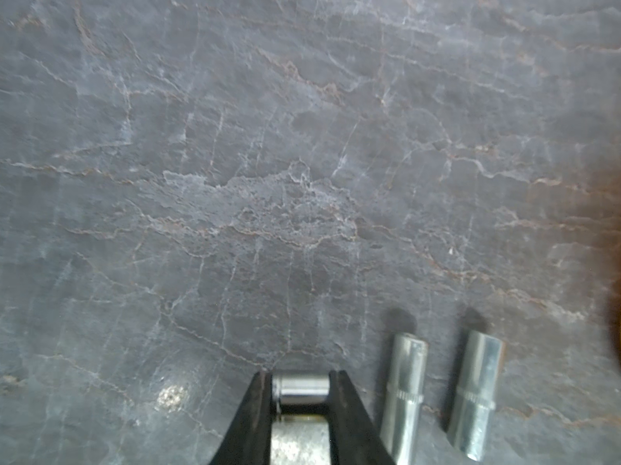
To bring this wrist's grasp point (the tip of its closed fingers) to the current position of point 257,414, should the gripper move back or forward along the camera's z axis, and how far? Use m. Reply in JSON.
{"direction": "back", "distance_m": 0.025}

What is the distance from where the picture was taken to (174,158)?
0.12 m

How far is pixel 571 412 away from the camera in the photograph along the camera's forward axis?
13.1 cm

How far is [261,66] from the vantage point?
134 millimetres

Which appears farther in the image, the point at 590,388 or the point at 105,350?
the point at 590,388

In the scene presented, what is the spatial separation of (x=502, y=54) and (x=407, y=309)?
0.14 metres

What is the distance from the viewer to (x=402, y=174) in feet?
0.44

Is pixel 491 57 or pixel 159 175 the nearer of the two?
pixel 159 175

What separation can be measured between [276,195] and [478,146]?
0.11m

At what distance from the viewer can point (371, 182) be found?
0.436ft

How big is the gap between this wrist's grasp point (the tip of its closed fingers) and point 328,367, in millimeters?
30

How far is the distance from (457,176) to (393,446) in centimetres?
12.1

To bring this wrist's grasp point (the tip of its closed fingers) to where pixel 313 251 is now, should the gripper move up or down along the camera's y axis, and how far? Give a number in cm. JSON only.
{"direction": "up", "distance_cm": 4.3}

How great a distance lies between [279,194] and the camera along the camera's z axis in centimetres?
12.7

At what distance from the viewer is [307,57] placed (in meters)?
0.14

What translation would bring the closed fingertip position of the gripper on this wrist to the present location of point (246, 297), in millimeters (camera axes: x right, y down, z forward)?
(-26, -23, 26)

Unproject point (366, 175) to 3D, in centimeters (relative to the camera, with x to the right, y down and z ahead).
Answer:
(2.8, -2.7, 13.3)

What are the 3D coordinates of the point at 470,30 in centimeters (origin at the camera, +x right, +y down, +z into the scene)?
(8.7, -10.4, 14.8)

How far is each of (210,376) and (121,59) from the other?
15.1 cm

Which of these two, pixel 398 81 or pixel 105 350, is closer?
pixel 105 350

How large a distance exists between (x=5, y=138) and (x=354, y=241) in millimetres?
172

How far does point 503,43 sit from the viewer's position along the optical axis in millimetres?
149

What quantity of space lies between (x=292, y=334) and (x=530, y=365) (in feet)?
0.38

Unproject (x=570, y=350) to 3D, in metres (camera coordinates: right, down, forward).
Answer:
(0.128, 0.055, 0.134)

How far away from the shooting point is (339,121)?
0.14 metres
